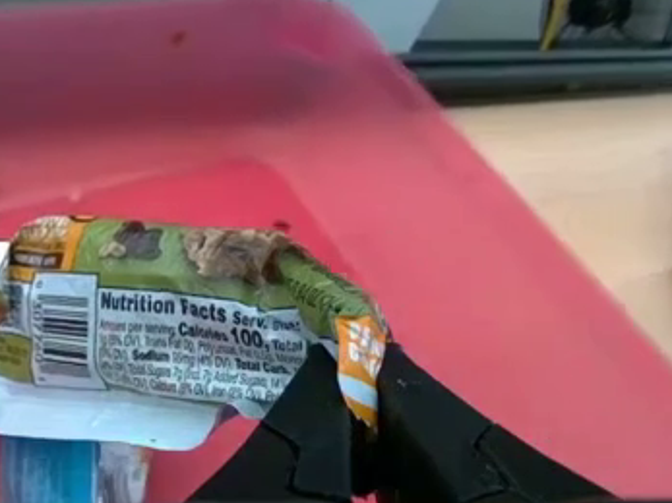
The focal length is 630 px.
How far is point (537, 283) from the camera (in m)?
0.252
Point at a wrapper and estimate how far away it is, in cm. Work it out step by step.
Position in the image: (97, 329)
Edge pixels: (130, 442), (146, 224)
Size in pixels = √((146 − 130)² + (442 − 224)²) = 219 px
Physical size ≈ 4.5 cm
Depth = focal length × physical size ÷ size in pixels = 630 × 4.5 ÷ 219 = 12.9 cm
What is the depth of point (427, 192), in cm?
26.6
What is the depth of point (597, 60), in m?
0.358
